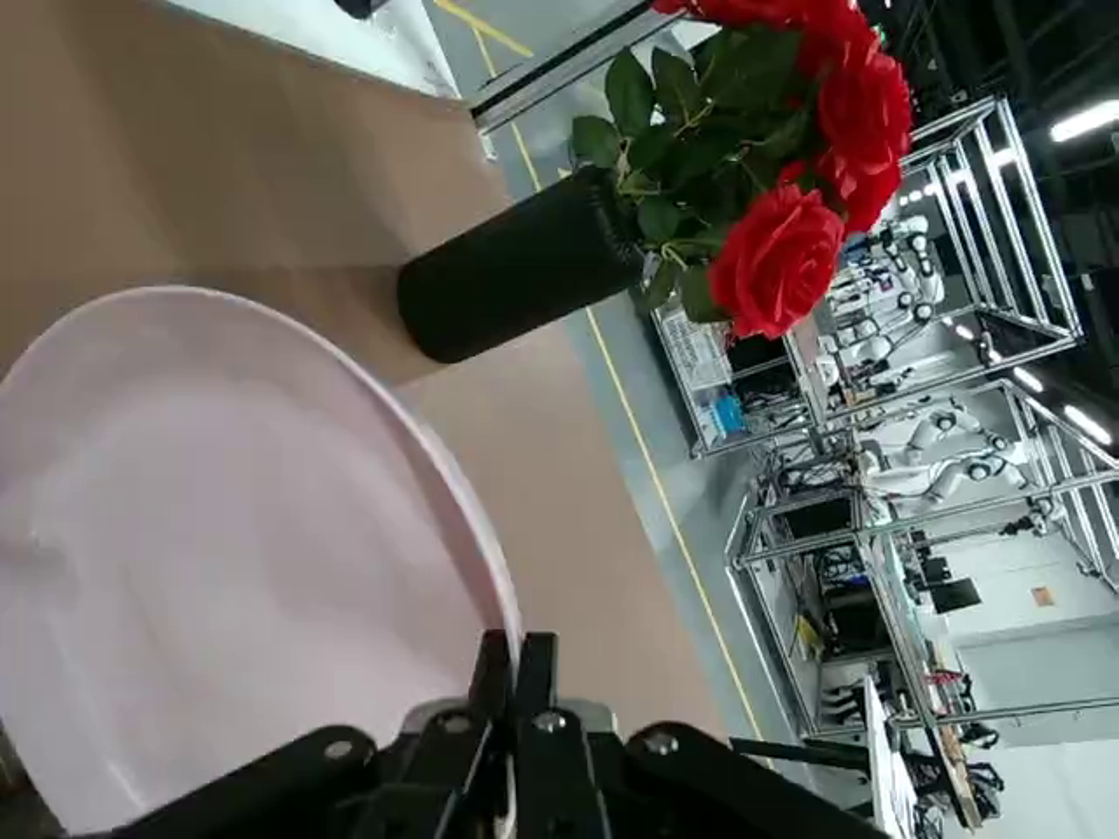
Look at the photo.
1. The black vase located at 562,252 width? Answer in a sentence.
For the black vase located at 562,252, the width is 89 mm.
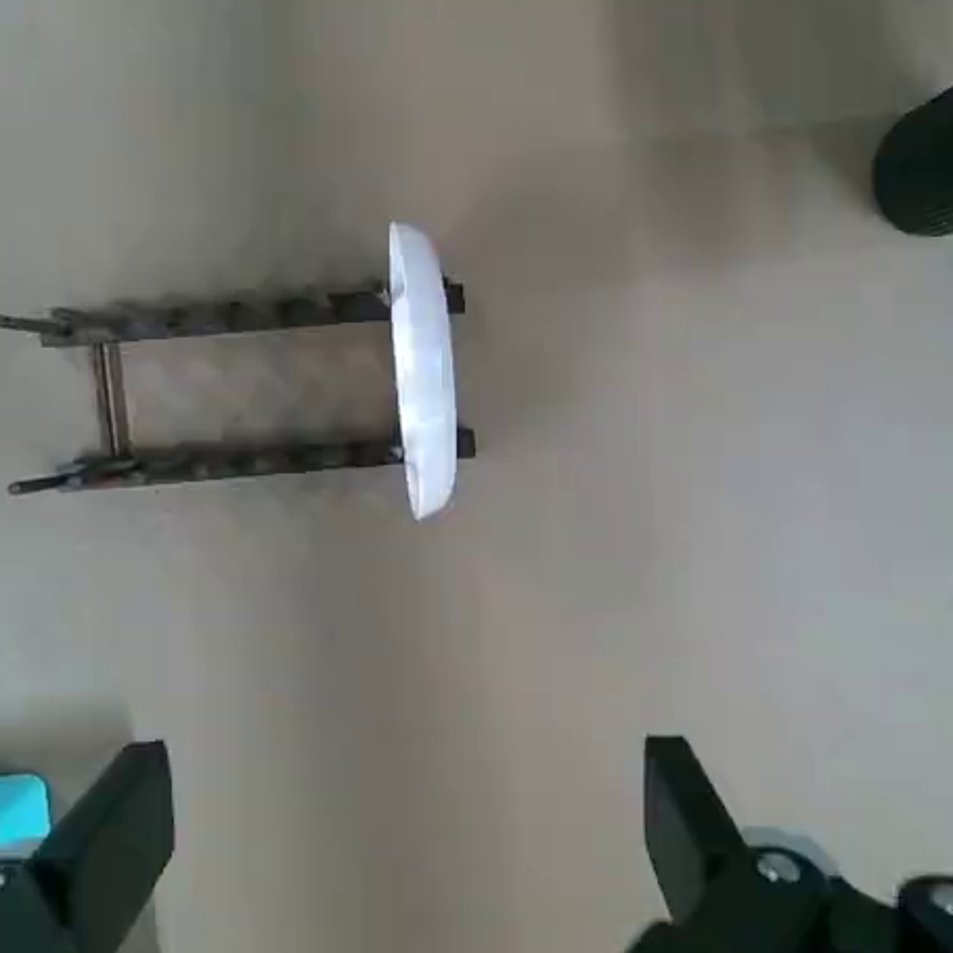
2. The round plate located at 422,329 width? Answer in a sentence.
For the round plate located at 422,329, the width is 29 mm.
